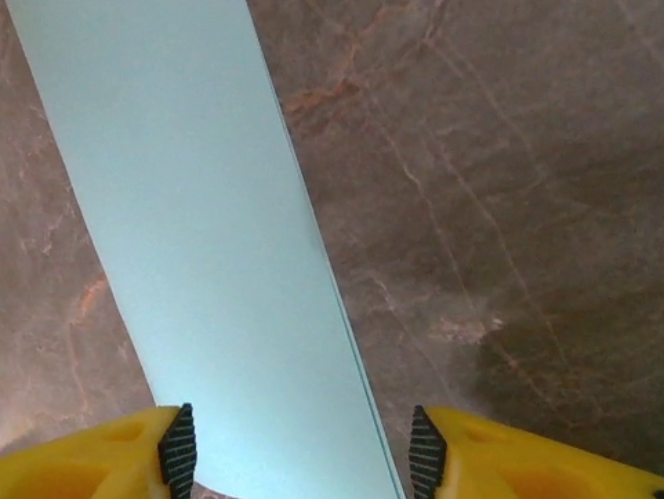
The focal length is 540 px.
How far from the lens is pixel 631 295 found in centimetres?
7.7

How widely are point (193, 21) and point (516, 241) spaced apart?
3.21 inches

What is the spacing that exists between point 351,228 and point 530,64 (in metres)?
0.044

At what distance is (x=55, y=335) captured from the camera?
0.238 metres

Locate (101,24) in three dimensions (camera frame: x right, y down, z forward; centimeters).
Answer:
(-6.1, -6.0, 13.7)

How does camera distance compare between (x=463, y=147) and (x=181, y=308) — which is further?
(x=181, y=308)

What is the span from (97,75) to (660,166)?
137 millimetres

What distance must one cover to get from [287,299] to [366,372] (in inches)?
0.96

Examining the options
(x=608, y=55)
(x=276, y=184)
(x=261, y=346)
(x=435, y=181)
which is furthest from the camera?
(x=261, y=346)

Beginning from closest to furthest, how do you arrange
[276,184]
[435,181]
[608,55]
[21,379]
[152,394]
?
[608,55], [435,181], [276,184], [152,394], [21,379]

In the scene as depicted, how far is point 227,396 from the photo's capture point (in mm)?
156

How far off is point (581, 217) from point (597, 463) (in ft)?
0.108

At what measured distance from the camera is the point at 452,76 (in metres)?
0.082

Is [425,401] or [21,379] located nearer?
[425,401]

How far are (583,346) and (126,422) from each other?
71 millimetres

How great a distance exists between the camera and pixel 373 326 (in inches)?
4.34

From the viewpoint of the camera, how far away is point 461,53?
80 millimetres

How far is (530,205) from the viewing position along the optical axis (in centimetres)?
8.1

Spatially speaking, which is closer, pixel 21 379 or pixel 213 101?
pixel 213 101

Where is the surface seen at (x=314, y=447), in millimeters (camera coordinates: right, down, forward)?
(-5, 50, 137)

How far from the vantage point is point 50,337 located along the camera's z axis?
0.244 metres

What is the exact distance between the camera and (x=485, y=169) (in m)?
0.084

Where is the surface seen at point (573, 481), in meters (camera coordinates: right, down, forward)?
(0.031, 0.030, 0.072)
